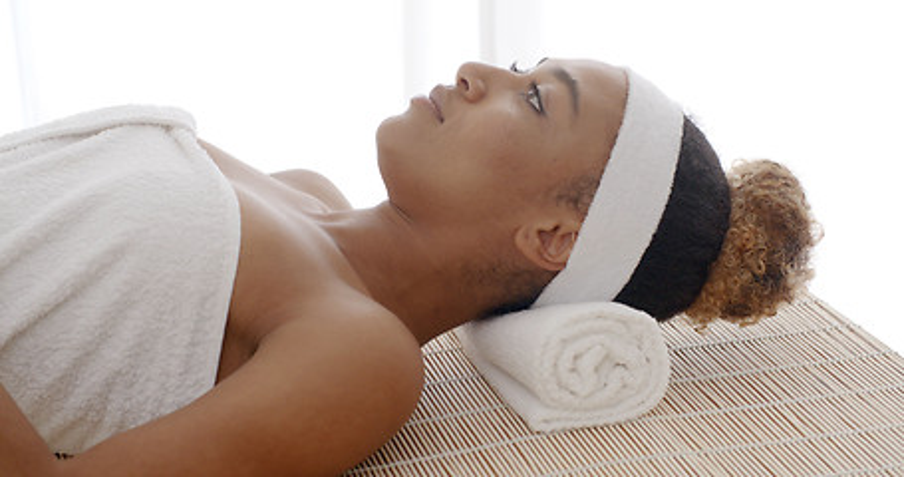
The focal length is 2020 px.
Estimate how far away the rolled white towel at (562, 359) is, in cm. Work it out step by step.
Endpoints: (478, 371), (666, 343)
Actual span: about 14.0 cm
Apparent span = sqrt((666 - 478)^2 + (371 - 343)^2) = 190 px
Depth = focal length * actual span / apparent span = 2020 * 14.0 / 190 = 148.8 cm
